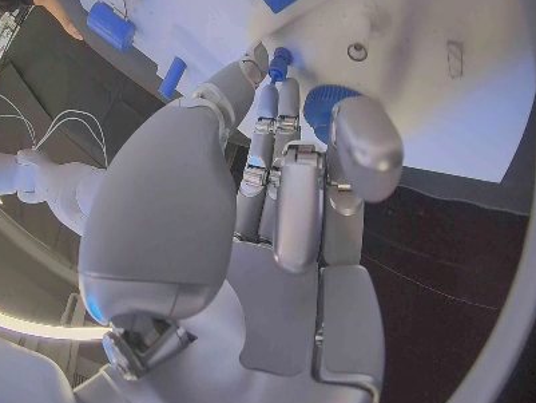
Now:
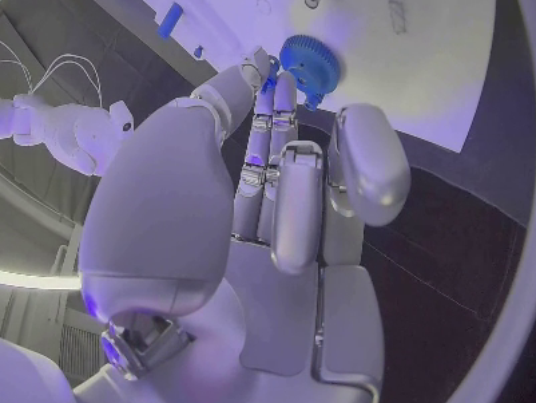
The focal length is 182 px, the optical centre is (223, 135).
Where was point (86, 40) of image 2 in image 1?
[92, 92]
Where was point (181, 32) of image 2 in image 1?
[186, 86]
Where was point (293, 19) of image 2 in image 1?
[326, 73]
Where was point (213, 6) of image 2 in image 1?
[221, 59]
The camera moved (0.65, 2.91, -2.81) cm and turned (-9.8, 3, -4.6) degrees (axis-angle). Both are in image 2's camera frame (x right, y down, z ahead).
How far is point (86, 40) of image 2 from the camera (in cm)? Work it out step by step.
Match in image 1: (92, 92)
Lens distortion: too large to triangulate
Depth by eye ≈ 93.1 cm
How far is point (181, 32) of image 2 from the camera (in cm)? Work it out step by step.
Match in image 1: (186, 86)
Lens distortion: too large to triangulate
Depth by eye ≈ 27.8 cm
